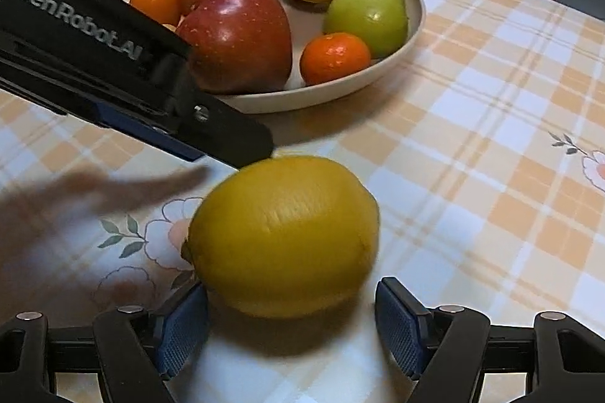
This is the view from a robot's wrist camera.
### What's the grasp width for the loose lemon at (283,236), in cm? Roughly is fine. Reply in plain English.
The loose lemon at (283,236) is roughly 5 centimeters across.

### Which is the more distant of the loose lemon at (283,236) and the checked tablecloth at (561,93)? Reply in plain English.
Looking at the loose lemon at (283,236) and the checked tablecloth at (561,93), the one further back is the checked tablecloth.

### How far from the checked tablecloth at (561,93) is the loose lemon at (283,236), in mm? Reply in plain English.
The distance of the loose lemon at (283,236) from the checked tablecloth at (561,93) is about 218 millimeters.

